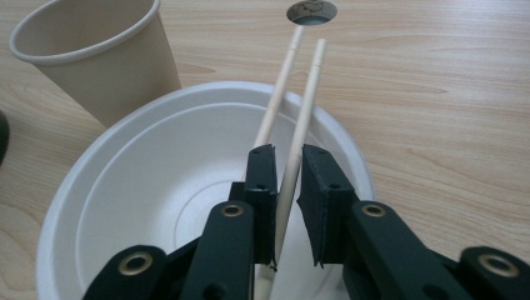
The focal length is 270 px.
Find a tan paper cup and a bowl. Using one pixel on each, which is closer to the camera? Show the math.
Tan paper cup: at (99, 56), depth ≈ 12.2 cm
Bowl: at (125, 144), depth ≈ 14.4 cm
Compare the depths: 12.2 < 14.4
Closer to the camera: tan paper cup
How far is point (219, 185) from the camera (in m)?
0.17
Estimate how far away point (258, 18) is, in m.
0.28
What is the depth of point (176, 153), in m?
0.16
